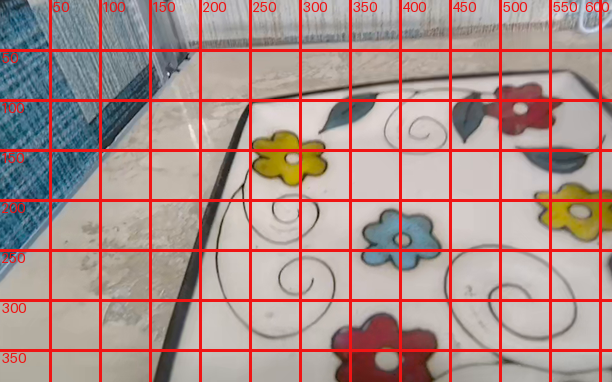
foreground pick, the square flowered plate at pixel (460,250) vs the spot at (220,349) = the spot at (220,349)
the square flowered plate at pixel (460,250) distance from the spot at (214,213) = 11.7 cm
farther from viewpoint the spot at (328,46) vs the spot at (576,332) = the spot at (328,46)
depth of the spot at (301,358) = 15.2 cm
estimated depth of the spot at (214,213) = 20.6 cm
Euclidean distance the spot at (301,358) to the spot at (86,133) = 36.5 cm
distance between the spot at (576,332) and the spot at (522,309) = 1.8 cm
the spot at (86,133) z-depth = 41.7 cm
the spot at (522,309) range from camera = 15.9 cm
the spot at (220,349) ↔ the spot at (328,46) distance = 35.2 cm
